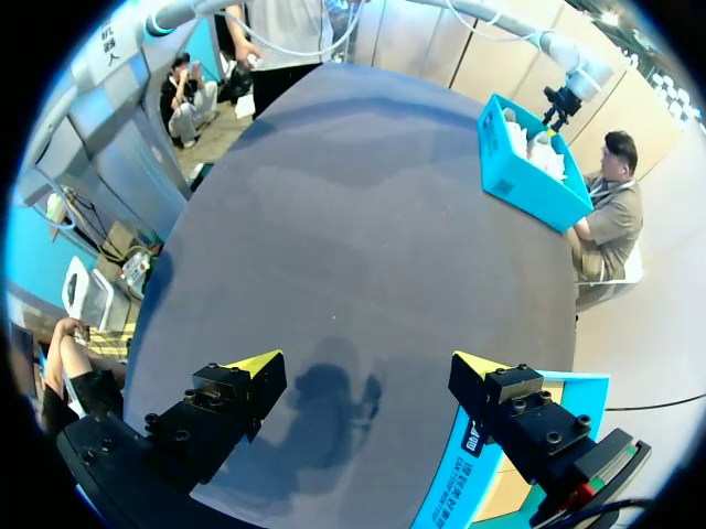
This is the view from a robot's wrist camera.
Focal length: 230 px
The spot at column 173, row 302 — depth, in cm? 32.0 cm
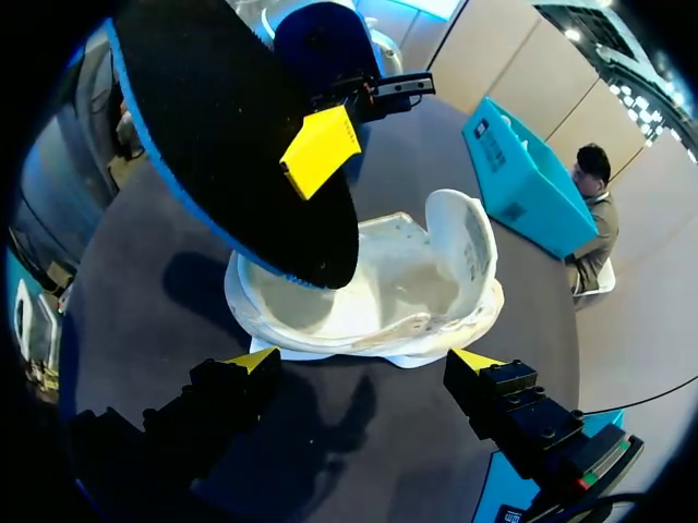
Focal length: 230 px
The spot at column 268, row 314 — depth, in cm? 12.0 cm
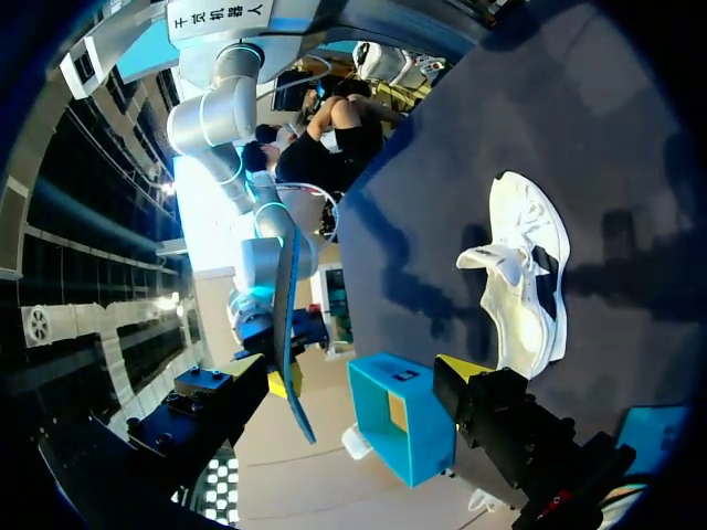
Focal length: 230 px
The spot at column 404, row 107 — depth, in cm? 159.2 cm
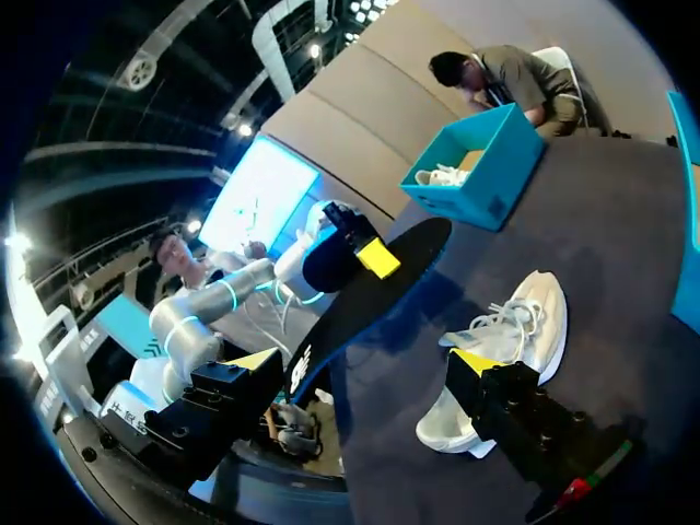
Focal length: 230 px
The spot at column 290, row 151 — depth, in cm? 168.3 cm
